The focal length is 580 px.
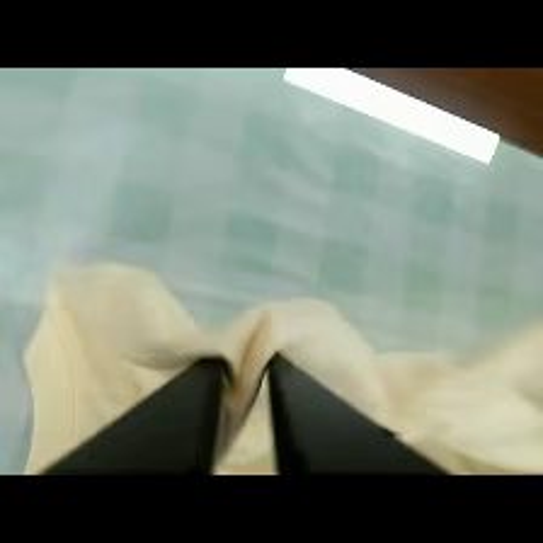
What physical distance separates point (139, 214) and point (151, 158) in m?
0.036

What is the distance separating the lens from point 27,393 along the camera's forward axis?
32.8 cm

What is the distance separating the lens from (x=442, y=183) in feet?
1.528

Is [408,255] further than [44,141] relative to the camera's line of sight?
Yes

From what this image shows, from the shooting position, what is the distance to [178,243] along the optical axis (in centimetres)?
36.7

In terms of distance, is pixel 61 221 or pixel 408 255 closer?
pixel 61 221

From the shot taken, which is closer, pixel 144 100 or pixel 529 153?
pixel 144 100

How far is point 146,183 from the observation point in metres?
0.361

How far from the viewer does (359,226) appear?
16.83 inches

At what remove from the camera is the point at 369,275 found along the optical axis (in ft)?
1.406

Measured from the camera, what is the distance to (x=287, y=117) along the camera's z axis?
0.407 metres

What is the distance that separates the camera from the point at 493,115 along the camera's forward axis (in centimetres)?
49.6

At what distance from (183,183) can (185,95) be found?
0.058 m

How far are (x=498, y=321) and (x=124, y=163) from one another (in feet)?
1.072

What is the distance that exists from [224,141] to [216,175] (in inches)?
0.94

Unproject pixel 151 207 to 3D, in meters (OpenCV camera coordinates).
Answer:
(-0.063, -0.046, 0.361)

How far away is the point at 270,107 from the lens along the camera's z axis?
0.402 m

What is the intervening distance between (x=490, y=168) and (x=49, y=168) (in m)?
0.350

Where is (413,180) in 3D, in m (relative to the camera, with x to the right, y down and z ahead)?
(0.125, -0.078, 0.454)

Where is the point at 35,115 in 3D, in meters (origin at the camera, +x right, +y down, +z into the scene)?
(-0.125, -0.095, 0.334)

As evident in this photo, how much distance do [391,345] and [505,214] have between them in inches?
6.41
